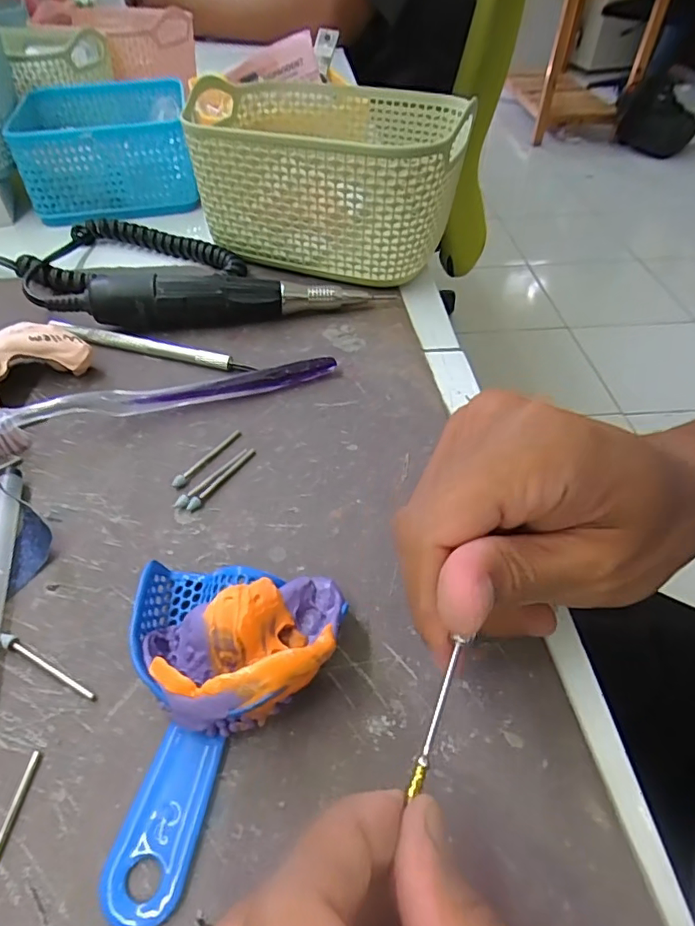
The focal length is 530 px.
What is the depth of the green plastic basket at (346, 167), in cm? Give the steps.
Opposite edges: (182, 130), (471, 130)
Real size ≈ 18.8 cm
Size in pixels = 471 - 182 = 289 px
Depth = focal length · real size / size in pixels = 530 · 18.8 / 289 = 34.5 cm
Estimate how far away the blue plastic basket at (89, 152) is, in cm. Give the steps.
Opposite edges: (9, 152), (188, 152)
Real size ≈ 14.6 cm
Size in pixels = 188 - 9 = 179 px
Depth = focal length · real size / size in pixels = 530 · 14.6 / 179 = 43.2 cm
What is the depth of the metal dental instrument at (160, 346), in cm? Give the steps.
Opposite edges: (64, 329), (253, 368)
Real size ≈ 10.6 cm
Size in pixels = √((253 - 64)² + (368 - 329)²) = 193 px
Depth = focal length · real size / size in pixels = 530 · 10.6 / 193 = 29.1 cm
